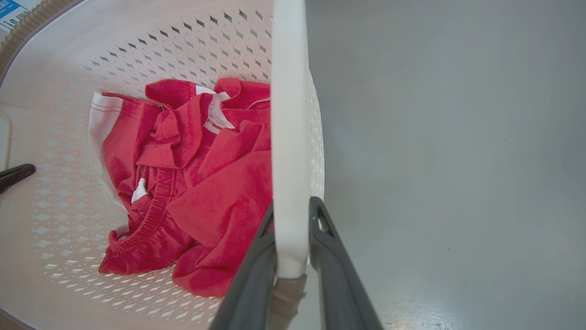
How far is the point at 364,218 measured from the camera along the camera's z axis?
0.658 ft

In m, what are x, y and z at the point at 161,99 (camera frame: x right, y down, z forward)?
(-0.132, -0.084, 0.226)

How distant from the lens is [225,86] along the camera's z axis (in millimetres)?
213

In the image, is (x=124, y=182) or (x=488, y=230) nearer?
(x=488, y=230)

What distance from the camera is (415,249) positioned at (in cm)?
18.9

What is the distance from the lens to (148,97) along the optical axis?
222 millimetres

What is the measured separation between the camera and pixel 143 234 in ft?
0.710

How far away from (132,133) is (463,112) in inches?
12.22

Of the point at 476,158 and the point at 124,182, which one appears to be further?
the point at 124,182

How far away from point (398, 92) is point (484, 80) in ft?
0.220

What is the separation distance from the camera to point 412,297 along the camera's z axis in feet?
0.628

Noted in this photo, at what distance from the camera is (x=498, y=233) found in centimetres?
17.4

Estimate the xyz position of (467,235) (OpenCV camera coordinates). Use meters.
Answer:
(0.142, 0.043, 0.180)

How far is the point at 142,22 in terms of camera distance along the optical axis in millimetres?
161

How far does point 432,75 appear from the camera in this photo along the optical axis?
0.199m

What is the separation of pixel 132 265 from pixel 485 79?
35.6 centimetres

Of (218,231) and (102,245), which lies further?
(102,245)

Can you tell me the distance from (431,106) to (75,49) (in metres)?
0.302

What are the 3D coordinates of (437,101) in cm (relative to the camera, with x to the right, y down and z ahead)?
(12.6, -7.1, 19.4)

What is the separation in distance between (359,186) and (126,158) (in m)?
0.238

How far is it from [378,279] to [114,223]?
28.1 centimetres
